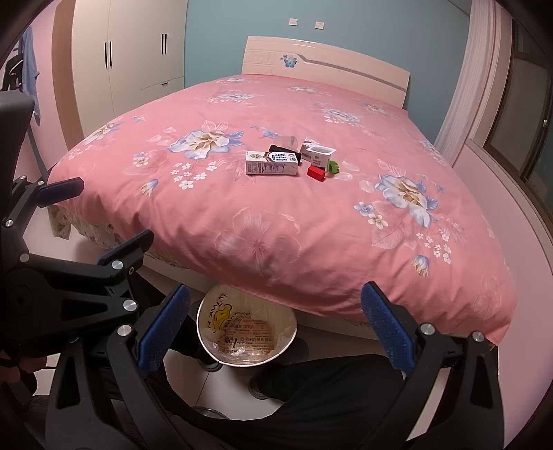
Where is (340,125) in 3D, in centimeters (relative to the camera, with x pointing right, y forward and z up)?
(29.1, 81.9, 44.2)

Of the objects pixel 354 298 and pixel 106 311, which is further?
pixel 354 298

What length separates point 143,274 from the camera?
0.81 meters

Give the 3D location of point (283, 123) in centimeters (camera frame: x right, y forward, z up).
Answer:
(3.4, 72.8, 38.7)

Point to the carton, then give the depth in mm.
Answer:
[271, 163], 452 mm

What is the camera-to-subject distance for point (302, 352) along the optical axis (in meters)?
0.66

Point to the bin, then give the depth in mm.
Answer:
(247,333), 698 mm

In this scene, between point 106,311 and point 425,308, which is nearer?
point 106,311

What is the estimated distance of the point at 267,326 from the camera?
0.70 m

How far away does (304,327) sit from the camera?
29.43 inches

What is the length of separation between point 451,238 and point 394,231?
0.682ft

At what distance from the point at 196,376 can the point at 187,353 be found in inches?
6.44

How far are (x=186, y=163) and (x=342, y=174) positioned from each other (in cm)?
39.1

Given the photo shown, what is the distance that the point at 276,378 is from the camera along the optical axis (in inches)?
18.29

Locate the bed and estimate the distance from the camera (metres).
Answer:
(262, 221), 0.375 metres

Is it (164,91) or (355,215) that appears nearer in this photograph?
(355,215)

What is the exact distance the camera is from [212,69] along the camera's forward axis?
1955mm

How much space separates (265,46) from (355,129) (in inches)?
68.01

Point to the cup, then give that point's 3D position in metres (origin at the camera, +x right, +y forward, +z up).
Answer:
[316,152], at (0.099, 0.475, 0.175)

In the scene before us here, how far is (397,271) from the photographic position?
340mm

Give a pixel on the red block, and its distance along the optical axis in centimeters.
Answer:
[316, 172], 48.4 centimeters

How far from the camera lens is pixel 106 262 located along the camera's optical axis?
9.0 cm
